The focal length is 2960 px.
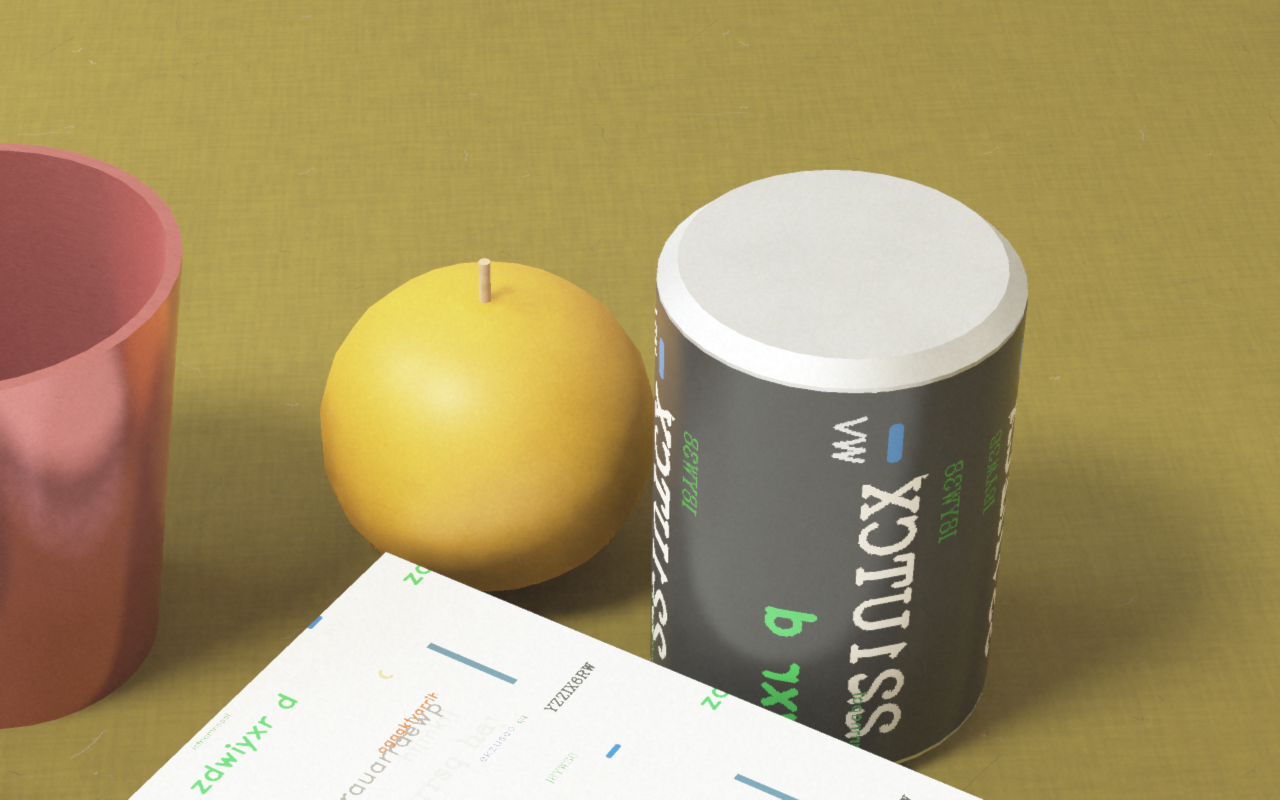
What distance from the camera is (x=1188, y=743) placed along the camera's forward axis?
2.090 feet

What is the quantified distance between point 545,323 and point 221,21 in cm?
27.4

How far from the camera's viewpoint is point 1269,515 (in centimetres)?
69.9

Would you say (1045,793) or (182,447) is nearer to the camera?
(1045,793)

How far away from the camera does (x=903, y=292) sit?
22.79 inches

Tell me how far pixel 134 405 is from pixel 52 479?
22mm

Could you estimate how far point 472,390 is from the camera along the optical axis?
63.0 cm

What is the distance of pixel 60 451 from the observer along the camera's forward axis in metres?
0.586

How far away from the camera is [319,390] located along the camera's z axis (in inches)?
28.88

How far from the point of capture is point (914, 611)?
23.61 inches

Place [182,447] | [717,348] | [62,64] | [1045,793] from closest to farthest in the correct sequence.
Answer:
[717,348] < [1045,793] < [182,447] < [62,64]

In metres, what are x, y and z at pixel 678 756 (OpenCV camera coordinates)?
(0.008, 0.071, 0.593)

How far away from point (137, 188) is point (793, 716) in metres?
0.177

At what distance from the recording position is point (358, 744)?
595 mm

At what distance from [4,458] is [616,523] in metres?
0.142

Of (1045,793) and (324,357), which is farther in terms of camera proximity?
(324,357)

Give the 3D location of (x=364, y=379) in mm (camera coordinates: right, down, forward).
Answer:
(-60, -4, 641)
